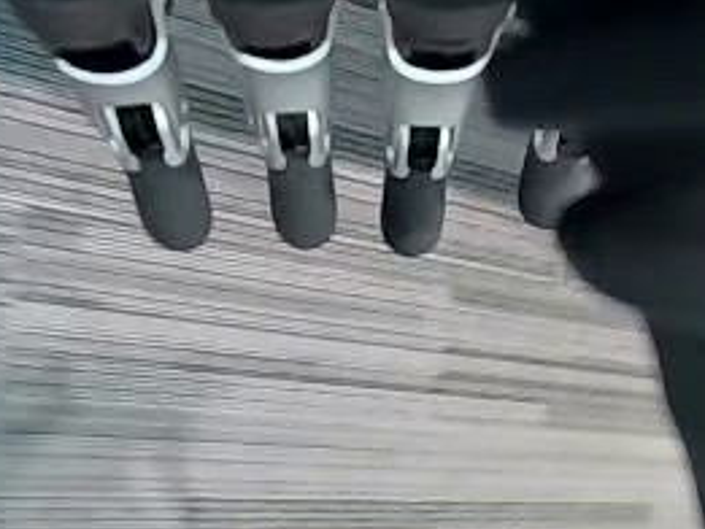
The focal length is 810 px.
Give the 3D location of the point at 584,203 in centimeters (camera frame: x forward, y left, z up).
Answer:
(6.8, -1.9, 0.5)

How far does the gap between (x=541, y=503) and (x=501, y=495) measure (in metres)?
0.053

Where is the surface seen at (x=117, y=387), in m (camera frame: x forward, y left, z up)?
(0.613, 0.176, -0.093)

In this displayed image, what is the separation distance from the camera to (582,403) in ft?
2.687

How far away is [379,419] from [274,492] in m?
0.113

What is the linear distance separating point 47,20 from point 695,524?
95.5cm

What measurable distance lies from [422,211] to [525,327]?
0.615 meters

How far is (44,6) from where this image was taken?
0.356ft

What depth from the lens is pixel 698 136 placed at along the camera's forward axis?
57mm

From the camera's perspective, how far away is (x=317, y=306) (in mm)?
683

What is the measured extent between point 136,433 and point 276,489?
0.131 m

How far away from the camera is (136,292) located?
61.8 cm

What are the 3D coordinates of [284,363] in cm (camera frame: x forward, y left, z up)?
(67.2, 5.5, -8.2)

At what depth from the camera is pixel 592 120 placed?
62 mm

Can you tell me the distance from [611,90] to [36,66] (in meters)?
0.593

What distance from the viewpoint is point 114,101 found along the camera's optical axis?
138mm

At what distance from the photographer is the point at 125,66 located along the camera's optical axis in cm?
13.3

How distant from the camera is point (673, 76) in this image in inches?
2.17
